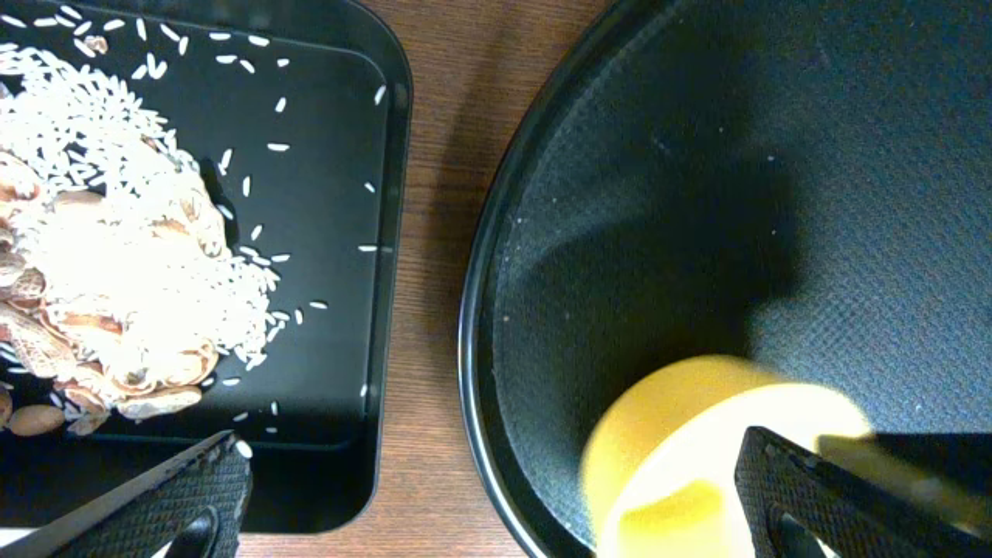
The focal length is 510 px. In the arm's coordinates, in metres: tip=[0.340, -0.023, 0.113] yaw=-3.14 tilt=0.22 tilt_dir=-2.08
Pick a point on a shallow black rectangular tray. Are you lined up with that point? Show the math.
Shallow black rectangular tray: at (343, 124)
Where the gripper would land: (464, 297)
Offset right in the image ≈ -0.045 m
Offset up in the image ≈ 0.064 m
Image right, in the arm's axes = (cos(yaw), sin(yaw)) = (cos(-3.14), sin(-3.14)) = (-1.000, -0.002)
Image up, in the arm's axes = (-sin(yaw), cos(yaw)) = (0.002, -1.000)
Move = offset right × image right + offset up × image up = -0.045 × (-1.000, -0.002) + 0.064 × (0.002, -1.000) = (0.045, -0.064) m
New position = tip + move = (0.340, -0.023) + (0.045, -0.064) = (0.385, -0.087) m
Length of the move = √(0.045² + (-0.064)²) = 0.078 m
Lined up (within 0.02 m)? 0.078 ≥ 0.02, so no
